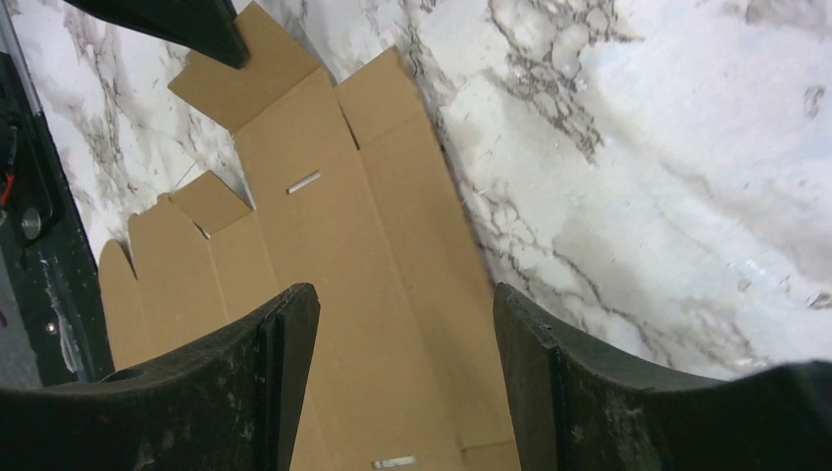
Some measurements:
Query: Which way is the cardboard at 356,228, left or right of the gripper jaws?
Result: I'm going with left.
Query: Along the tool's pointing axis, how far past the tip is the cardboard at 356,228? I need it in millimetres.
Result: The cardboard at 356,228 is 87 mm ahead.
